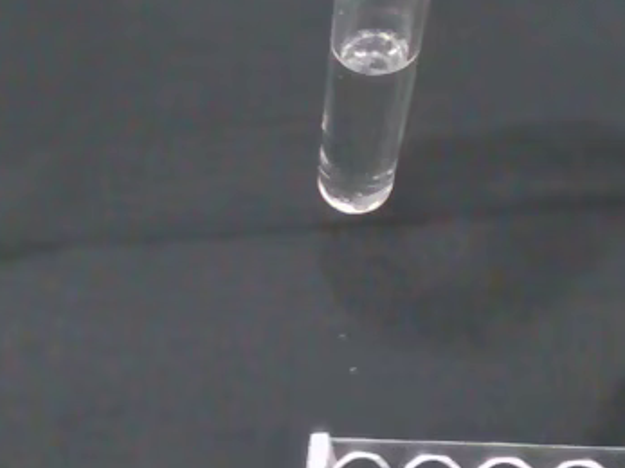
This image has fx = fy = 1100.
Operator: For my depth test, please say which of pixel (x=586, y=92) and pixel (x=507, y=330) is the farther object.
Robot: pixel (x=586, y=92)
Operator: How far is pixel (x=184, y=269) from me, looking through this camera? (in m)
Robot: 0.532
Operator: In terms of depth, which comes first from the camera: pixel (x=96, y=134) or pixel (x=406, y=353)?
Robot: pixel (x=406, y=353)
